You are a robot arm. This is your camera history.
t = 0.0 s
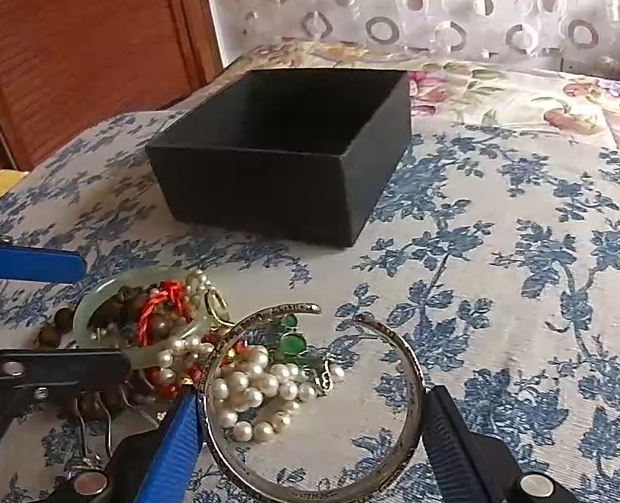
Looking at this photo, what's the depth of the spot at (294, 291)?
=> 8.9 inches
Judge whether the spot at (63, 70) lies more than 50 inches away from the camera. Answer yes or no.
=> no
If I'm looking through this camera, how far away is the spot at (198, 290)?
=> 8.4 inches
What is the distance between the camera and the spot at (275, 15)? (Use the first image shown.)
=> 82.7 inches
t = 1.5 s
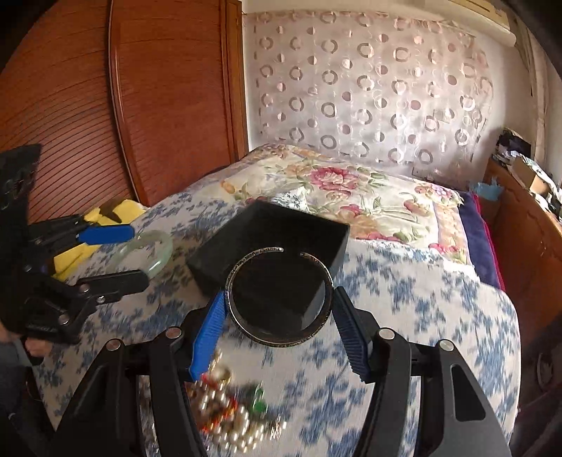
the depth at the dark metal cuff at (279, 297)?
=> 6.4 inches
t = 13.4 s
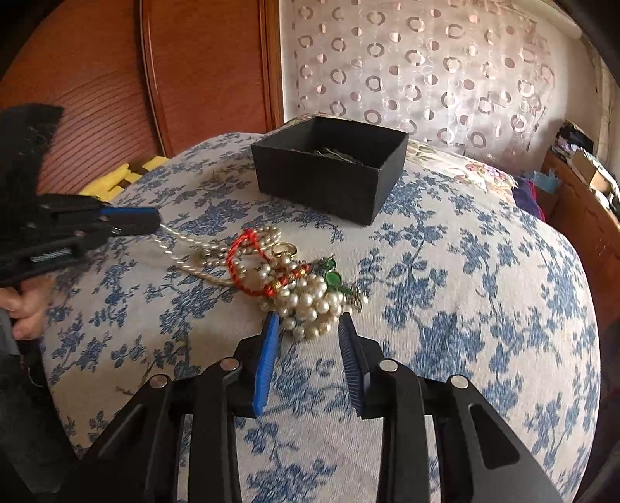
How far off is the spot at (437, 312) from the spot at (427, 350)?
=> 1.2 inches
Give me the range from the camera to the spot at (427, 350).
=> 5.0 inches
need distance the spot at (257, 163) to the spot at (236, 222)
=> 2.5 inches
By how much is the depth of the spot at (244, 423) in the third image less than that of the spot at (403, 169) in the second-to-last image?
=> 63.7 inches
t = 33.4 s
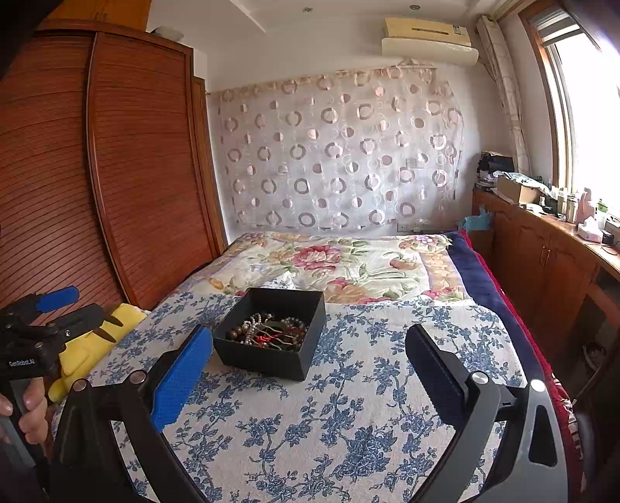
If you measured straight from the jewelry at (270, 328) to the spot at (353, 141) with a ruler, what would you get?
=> 77.0 inches
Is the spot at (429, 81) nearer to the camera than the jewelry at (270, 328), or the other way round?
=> the jewelry at (270, 328)
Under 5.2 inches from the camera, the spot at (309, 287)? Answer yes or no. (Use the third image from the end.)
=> no
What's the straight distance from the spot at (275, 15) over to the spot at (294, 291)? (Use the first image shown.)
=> 88.8 inches
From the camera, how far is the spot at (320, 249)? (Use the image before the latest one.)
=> 7.5 inches
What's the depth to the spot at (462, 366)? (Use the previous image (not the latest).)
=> 4.6 inches
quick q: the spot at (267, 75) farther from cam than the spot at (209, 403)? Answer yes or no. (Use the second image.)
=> yes
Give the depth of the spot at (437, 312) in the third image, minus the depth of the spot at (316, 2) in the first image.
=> -72.4 inches
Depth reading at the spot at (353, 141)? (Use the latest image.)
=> 73.2 inches
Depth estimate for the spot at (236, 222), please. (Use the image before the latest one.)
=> 8.6 inches
